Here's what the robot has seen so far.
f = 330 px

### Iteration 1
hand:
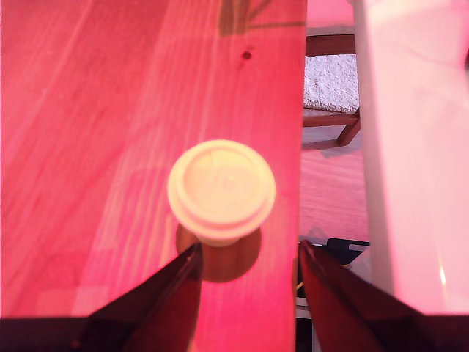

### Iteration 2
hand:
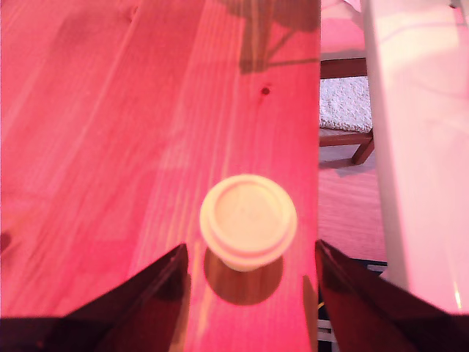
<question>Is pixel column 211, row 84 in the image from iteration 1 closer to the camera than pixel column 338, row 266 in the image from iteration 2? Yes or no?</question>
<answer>No</answer>
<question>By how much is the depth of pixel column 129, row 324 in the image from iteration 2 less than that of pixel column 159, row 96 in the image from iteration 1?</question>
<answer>96 millimeters</answer>
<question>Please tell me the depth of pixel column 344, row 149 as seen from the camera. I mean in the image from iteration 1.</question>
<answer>1070 millimeters</answer>
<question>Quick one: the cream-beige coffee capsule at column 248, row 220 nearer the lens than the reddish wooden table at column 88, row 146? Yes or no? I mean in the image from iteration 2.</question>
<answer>Yes</answer>
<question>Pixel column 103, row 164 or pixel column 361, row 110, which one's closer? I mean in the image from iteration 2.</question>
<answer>Pixel column 103, row 164</answer>
